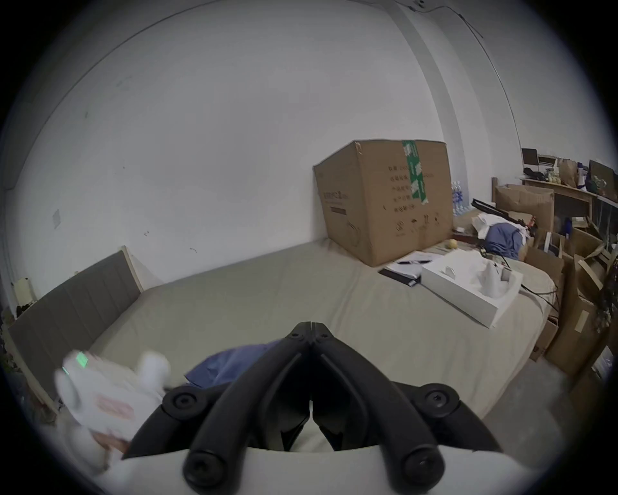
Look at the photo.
- est. distance the open white box near (468, 292) to the spot at pixel (407, 197): 45.3 centimetres.
- camera depth of the open white box near (468, 292): 32.9 centimetres.
- depth to the spot at pixel (407, 197): 65.6 centimetres.
- the spot at pixel (161, 269) range from camera: 105.3 centimetres.
- d_depth(the spot at pixel (215, 102), the spot at pixel (372, 249)): 17.1 centimetres.
- depth to the spot at pixel (413, 145): 60.5 centimetres.
- measured distance the spot at pixel (413, 145) to the spot at pixel (215, 102): 121.5 centimetres.
